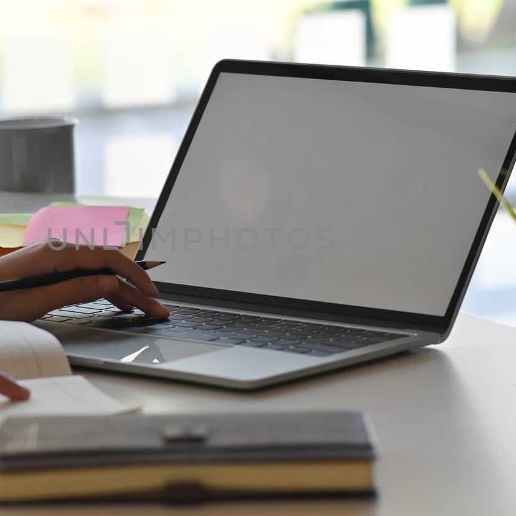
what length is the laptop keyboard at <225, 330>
roughly 0.245 m

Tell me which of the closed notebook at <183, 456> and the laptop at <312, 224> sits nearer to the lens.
the closed notebook

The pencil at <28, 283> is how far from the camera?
roughly 1.180 m

